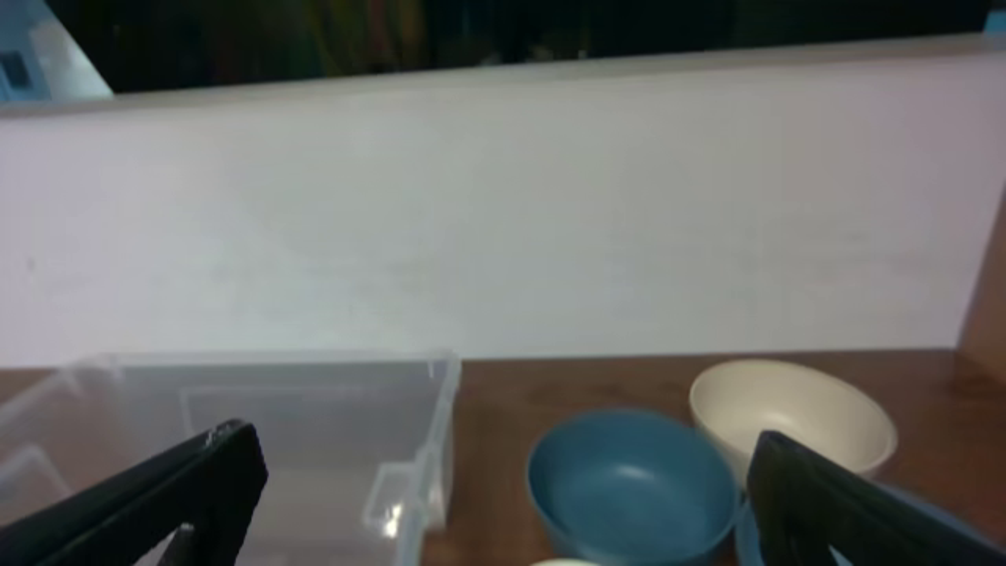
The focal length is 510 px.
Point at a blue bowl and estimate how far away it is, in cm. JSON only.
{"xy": [631, 480], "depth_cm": 48.1}
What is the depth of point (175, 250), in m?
0.661
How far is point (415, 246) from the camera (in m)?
0.632
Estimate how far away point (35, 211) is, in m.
0.650
